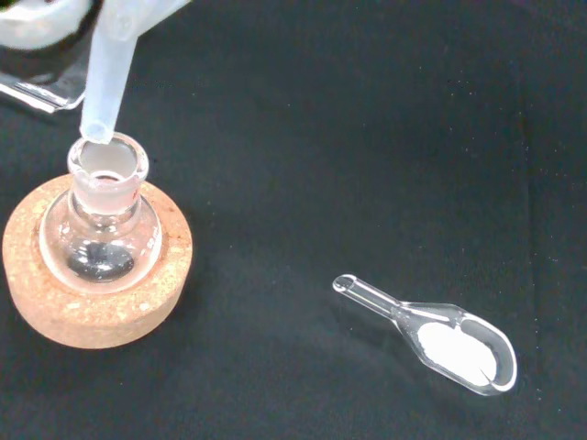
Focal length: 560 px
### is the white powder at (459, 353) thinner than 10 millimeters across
No.

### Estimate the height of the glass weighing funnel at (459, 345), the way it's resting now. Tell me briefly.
Its top is 23 millimeters up.

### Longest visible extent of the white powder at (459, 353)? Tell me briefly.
around 45 millimeters

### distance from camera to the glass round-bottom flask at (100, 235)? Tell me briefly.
225 millimeters from the camera.

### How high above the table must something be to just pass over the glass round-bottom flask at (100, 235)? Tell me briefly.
It reaches 90 millimeters.

